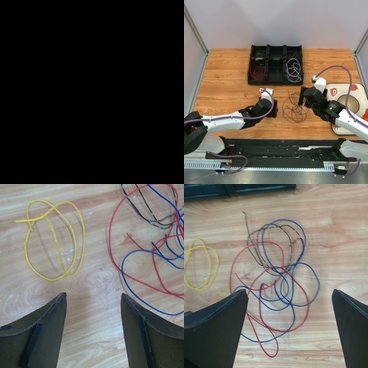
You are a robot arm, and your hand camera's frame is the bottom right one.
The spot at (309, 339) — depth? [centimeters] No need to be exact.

~28 cm

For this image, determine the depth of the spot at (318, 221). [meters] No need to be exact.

~0.29 m

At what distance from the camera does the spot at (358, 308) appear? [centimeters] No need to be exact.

~9 cm

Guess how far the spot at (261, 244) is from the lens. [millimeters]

~312 mm

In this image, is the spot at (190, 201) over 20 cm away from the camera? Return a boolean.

True

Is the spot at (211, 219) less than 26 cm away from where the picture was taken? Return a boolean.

False

